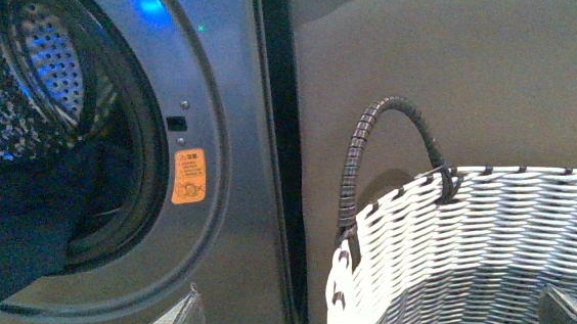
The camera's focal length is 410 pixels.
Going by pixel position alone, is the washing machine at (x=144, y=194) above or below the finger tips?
Above

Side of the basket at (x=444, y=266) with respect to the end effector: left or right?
Right

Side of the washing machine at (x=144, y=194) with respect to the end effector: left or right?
Left

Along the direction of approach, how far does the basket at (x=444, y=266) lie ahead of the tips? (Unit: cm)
25.8 centimeters

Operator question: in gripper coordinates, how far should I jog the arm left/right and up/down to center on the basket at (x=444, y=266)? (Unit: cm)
11.1 centimeters to the right / 19.3 centimeters down

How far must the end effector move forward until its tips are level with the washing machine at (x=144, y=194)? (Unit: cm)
32.0 centimeters

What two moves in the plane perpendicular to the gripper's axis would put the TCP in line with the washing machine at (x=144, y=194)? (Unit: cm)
21.2 centimeters to the left / 14.3 centimeters down

